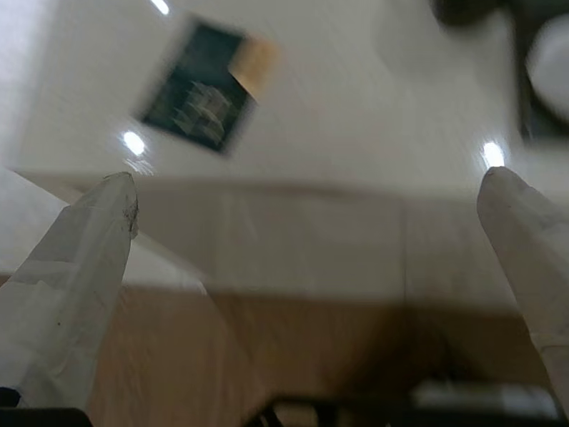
Looking at this photo, is point [157, 88] farther from the camera than point [258, 319]? -> No.
What distance separates point [97, 126] from point [128, 77]? Reply in plain English. -> 0.060 m
With point [97, 126] as zero, what's the depth of point [196, 310]? Reply in plain English. -> 0.771 m more distance.
does point [128, 77] exceed 0.9 m in distance from the camera -> No.
